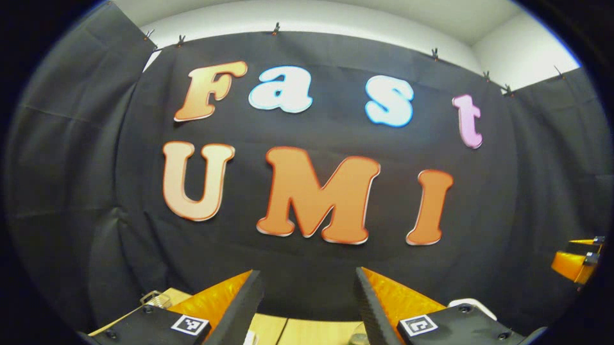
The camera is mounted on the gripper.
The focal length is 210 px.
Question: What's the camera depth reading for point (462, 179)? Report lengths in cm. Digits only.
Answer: 48.4

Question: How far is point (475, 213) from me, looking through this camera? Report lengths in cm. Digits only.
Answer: 46.0

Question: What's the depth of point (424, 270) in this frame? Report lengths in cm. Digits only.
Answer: 50.0

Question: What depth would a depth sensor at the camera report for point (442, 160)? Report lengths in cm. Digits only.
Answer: 50.8

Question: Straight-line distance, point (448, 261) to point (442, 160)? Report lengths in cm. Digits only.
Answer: 36.4

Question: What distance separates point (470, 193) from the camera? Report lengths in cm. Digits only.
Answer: 47.1

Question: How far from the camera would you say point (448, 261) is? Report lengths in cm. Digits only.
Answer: 47.8

